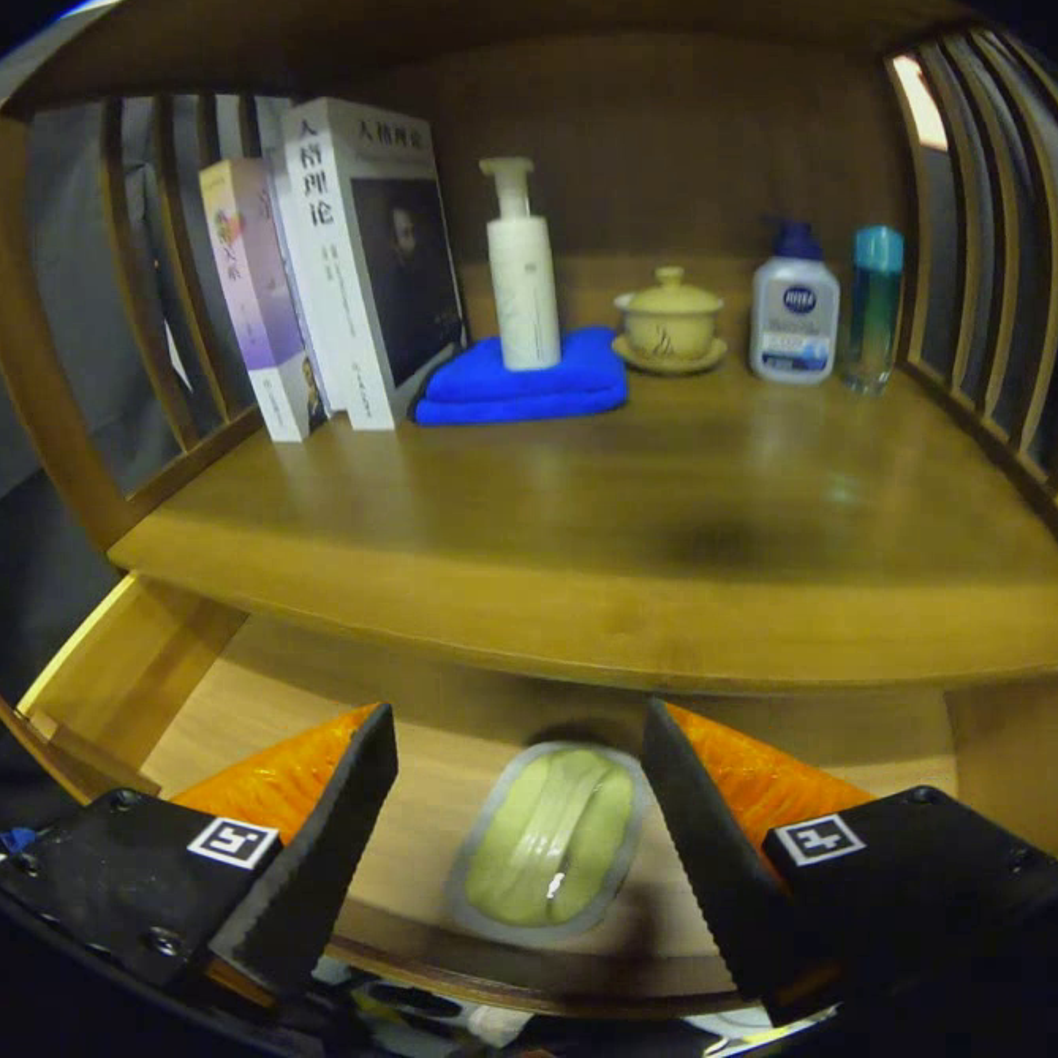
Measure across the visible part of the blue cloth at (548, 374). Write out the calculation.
True size: about 12.9 cm
Opposite edges: (426, 388), (623, 367)
Size in the image = sqrt((623 - 426)^2 + (388 - 367)^2) = 198 px
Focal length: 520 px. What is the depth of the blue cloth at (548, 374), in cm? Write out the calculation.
Depth = focal length * true size / size in the image = 520 * 12.9 / 198 = 33.9 cm
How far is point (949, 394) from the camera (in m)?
0.271
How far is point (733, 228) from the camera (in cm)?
34.0
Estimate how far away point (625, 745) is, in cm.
24.7
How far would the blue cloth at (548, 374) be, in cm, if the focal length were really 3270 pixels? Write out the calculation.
Depth = focal length * true size / size in the image = 3270 * 12.9 / 198 = 213.0 cm
